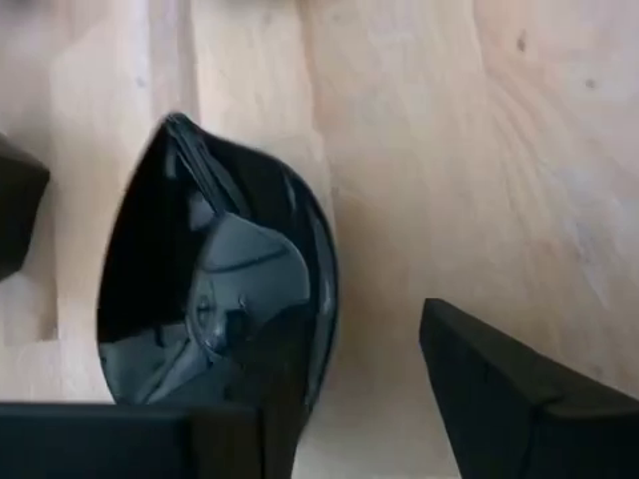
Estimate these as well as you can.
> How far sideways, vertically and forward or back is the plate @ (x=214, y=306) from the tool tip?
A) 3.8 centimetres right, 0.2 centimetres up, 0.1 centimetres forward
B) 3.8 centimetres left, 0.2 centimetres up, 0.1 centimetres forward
B
